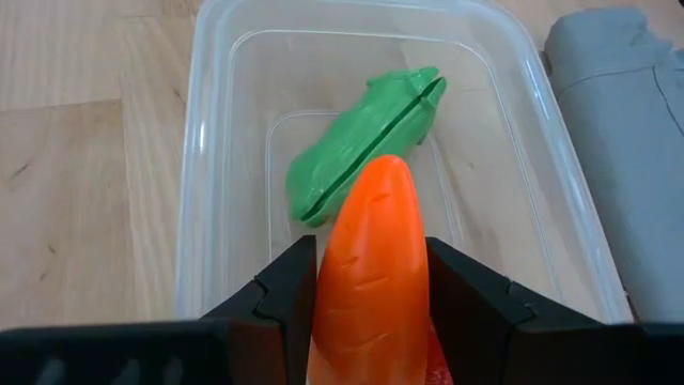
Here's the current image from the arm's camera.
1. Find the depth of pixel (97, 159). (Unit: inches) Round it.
5 inches
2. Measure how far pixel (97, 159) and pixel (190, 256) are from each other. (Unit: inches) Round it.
2 inches
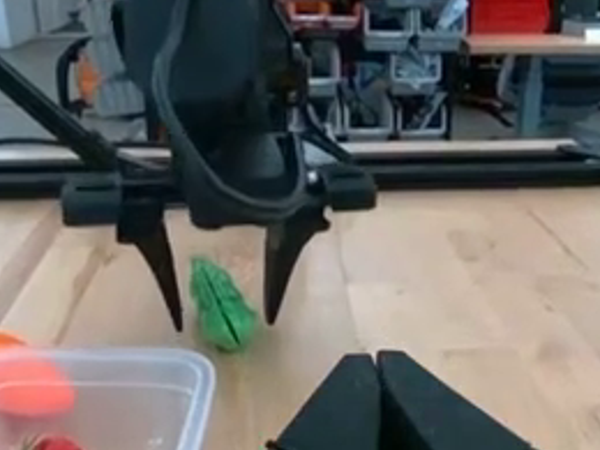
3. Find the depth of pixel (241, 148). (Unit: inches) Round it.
14 inches
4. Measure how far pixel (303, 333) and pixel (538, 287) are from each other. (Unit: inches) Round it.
7 inches
